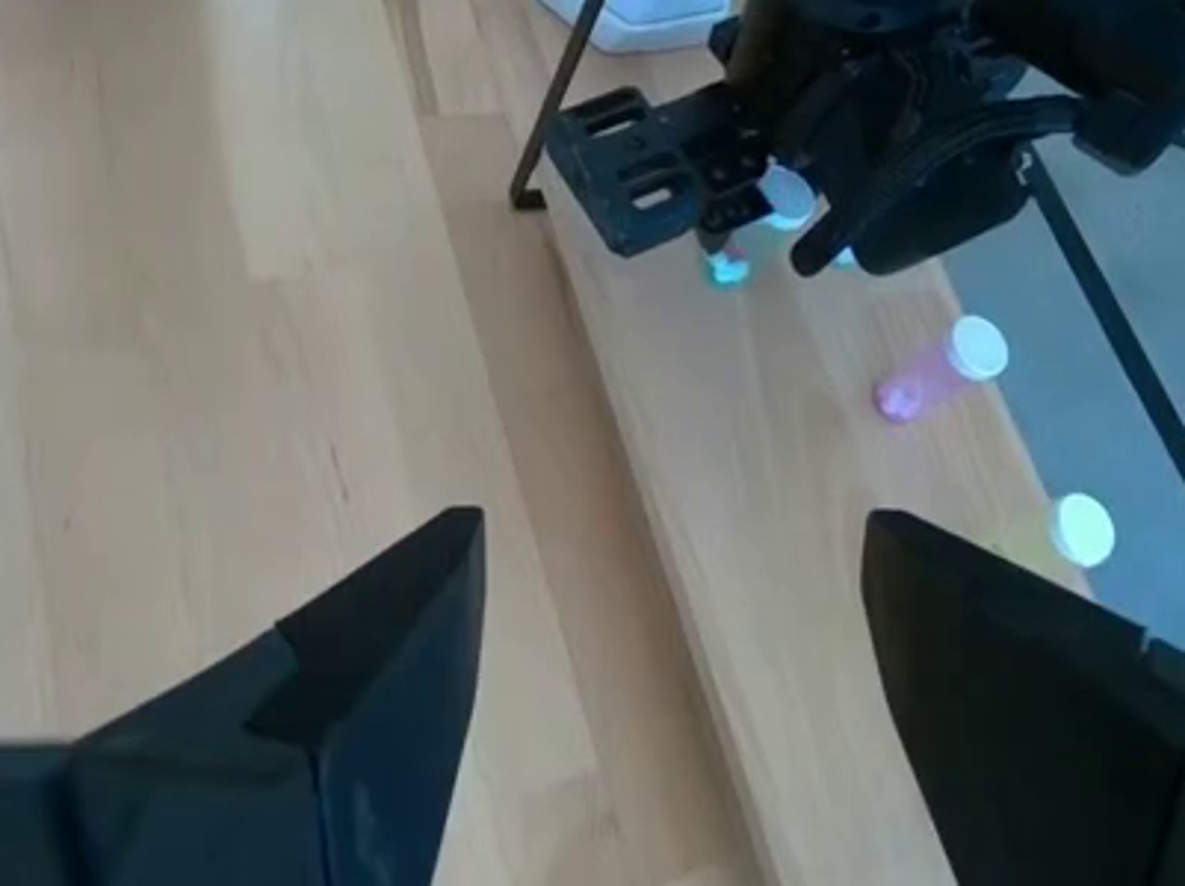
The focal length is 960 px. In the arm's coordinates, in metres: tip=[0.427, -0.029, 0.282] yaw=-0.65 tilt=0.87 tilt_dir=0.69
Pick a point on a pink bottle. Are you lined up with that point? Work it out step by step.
Pink bottle: at (967, 358)
Where the gripper would land if it went straight down: (398, 779)
Gap right in the image ≈ 0.203 m
Gap up in the image ≈ 0.157 m
Image right, in the arm's axes = (cos(yaw), sin(yaw)) = (cos(-0.65), sin(-0.65)) = (0.796, -0.605)
Image up, in the arm's axes = (-sin(yaw), cos(yaw)) = (0.605, 0.796)
Move = gap right * image right + gap up * image up = 0.203 * (0.796, -0.605) + 0.157 * (0.605, 0.796) = (0.257, 0.002) m
Target = tip + move = (0.427, -0.029) + (0.257, 0.002) = (0.684, -0.027) m
Distance to move = sqrt(0.257^2 + 0.002^2) = 0.257 m
Lined up (within 0.02 m)? 0.257 >= 0.02, so no
